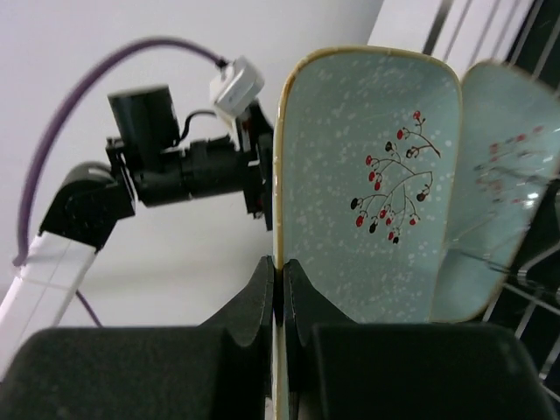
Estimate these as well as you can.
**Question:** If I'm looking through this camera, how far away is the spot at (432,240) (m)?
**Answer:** 0.21 m

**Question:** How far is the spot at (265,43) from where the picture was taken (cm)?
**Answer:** 71 cm

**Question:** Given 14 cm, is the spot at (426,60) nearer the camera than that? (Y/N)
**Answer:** N

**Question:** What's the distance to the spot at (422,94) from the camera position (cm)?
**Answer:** 18 cm

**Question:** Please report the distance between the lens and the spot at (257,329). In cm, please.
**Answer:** 7 cm

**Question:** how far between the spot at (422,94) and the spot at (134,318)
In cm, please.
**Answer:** 82 cm

